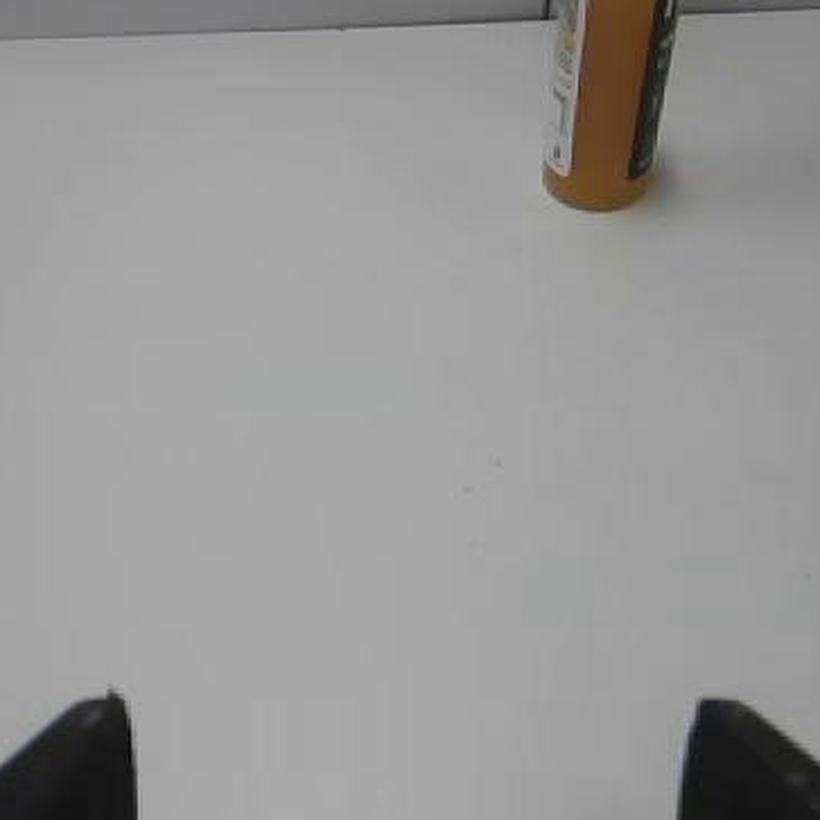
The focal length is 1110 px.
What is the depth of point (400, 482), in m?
0.42
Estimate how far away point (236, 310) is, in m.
0.49
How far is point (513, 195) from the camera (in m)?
0.54
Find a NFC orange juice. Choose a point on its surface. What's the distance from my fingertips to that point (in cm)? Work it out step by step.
Where the fingertips would meet: at (398, 775), depth ≈ 12.0 cm
NFC orange juice: at (613, 89), depth ≈ 48.7 cm
Ahead = object depth - fingertip depth = 48.7 - 12.0 = 36.7 cm
Right of the fingertips ≈ 10.0 cm
Down from the fingertips ≈ -20.3 cm
Distance = √(ahead² + right² + down²) = √(36.7² + 10.0² + (-20.3)²) = 43.1 cm
